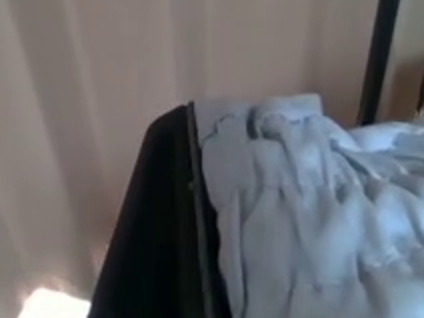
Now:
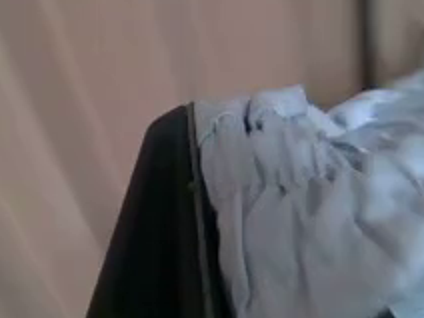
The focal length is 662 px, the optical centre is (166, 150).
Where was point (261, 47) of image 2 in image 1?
[270, 19]
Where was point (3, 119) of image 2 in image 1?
out of view
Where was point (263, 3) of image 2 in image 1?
out of view
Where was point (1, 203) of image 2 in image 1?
out of view
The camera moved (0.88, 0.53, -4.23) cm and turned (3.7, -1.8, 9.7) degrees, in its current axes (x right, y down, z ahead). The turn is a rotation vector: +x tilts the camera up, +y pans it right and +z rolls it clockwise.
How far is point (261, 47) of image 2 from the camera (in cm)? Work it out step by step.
Same point in image 1: (270, 19)
Lens distortion: small
Without the rotation = (270, 19) rotated by (-3.7, 1.8, -9.7) degrees = (270, 45)
Parallax in x = 270 - 261 = 9 px, too small to triangulate
Estimated depth ≈ 100.7 cm
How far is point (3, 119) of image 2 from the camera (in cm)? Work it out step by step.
Same point in image 1: out of view, so can't triangulate
Estimated depth ≈ 85.0 cm
